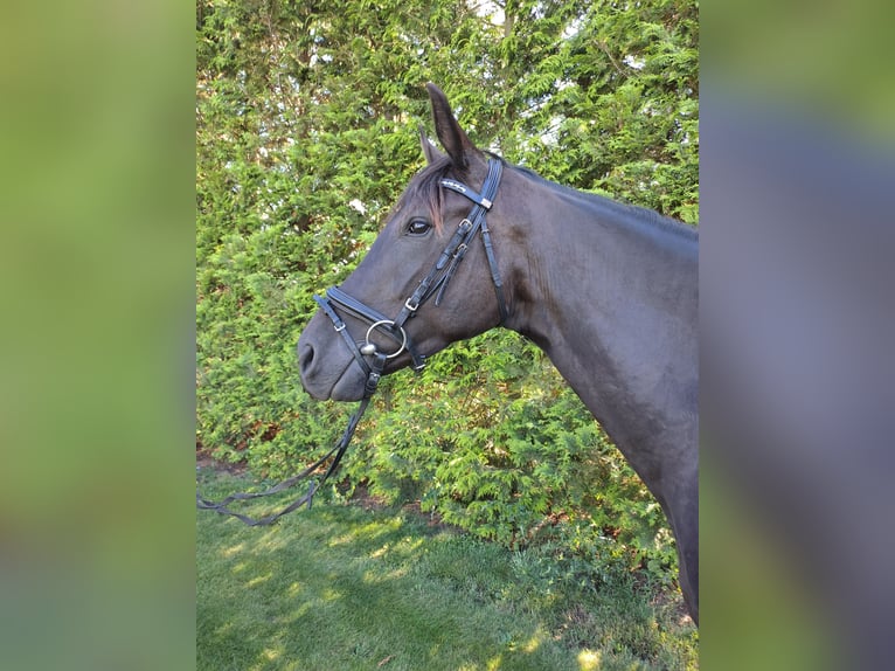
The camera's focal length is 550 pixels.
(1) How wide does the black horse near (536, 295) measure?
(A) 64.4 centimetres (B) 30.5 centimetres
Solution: A
